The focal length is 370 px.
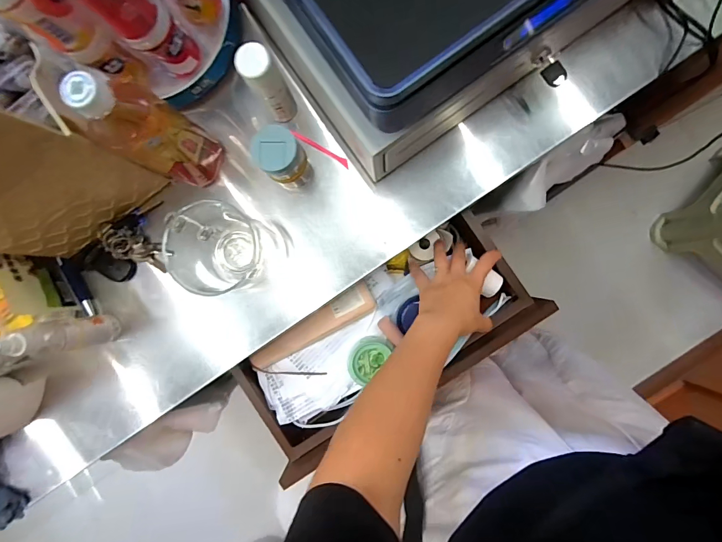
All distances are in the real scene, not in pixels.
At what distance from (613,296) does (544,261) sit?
29.3 centimetres

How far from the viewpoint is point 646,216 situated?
1.299 m

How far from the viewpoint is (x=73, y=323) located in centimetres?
40.7

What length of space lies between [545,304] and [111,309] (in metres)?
0.598

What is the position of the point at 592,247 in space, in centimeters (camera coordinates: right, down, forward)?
(93.0, -9.4, 148.9)

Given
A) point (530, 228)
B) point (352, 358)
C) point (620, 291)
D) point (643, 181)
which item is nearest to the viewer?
point (352, 358)

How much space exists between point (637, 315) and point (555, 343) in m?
0.947

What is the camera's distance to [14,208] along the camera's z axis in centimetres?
35.8

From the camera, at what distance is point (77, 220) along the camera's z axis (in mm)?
425

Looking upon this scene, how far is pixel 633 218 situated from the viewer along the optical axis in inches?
52.56

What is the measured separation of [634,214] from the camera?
132.4cm

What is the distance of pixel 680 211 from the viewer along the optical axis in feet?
3.524

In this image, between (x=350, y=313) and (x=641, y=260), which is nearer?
(x=350, y=313)

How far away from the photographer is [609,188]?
136.3 centimetres

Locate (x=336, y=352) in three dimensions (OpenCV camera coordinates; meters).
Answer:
(-0.036, 0.121, 0.555)

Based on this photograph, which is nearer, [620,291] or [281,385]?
[281,385]

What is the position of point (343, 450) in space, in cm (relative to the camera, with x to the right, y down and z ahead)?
(-1.4, 13.9, 28.8)

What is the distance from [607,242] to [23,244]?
66.06 inches

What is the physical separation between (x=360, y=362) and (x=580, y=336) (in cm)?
142.5

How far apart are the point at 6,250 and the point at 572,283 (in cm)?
175.7

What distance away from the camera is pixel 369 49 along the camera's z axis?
85.2 centimetres

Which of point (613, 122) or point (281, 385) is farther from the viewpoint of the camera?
point (613, 122)

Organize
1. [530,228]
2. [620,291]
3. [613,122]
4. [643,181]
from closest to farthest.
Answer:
[613,122], [643,181], [620,291], [530,228]
